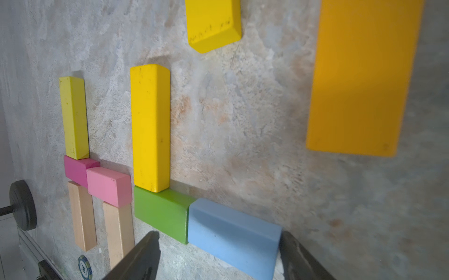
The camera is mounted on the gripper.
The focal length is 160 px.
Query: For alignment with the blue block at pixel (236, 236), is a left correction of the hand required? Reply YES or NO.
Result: NO
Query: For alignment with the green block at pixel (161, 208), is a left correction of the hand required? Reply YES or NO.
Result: YES
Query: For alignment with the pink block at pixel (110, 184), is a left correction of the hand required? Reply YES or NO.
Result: YES
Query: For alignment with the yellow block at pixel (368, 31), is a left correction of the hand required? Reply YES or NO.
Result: NO
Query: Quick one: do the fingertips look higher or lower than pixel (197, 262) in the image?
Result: higher
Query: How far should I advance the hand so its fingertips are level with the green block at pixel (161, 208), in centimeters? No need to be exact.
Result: 3 cm
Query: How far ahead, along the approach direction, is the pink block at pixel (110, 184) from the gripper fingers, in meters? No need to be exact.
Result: 0.07 m
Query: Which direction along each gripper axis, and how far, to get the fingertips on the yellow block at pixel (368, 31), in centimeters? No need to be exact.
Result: right 6 cm, then up 10 cm, then forward 1 cm
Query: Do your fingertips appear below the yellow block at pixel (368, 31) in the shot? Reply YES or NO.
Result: YES
